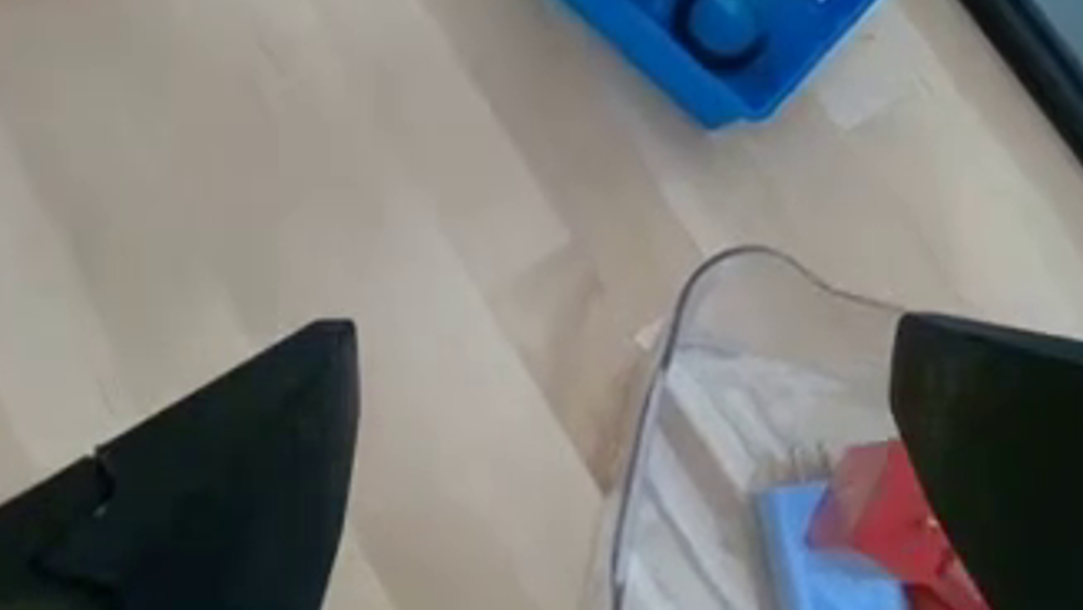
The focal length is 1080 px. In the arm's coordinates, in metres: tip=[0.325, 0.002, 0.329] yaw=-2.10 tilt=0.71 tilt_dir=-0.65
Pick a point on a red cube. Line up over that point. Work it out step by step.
Red cube: pixel (909, 538)
Where the gripper would land: (471, 522)
Error right in the image ≈ 0.147 m
Error up in the image ≈ -0.007 m
Image right, in the arm's axes = (cos(yaw), sin(yaw)) = (cos(-2.10), sin(-2.10)) = (-0.505, -0.863)
Image up, in the arm's axes = (-sin(yaw), cos(yaw)) = (0.863, -0.505)
Move = error right * image right + error up * image up = 0.147 * (-0.505, -0.863) + (-0.007) * (0.863, -0.505) = (-0.080, -0.123) m
Target = tip + move = (0.325, 0.002) + (-0.080, -0.123) = (0.245, -0.121) m
Length of the move = sqrt((-0.080)^2 + (-0.123)^2) = 0.147 m
Lined up before the move (within 0.02 m)? 0.147 >= 0.02, so no
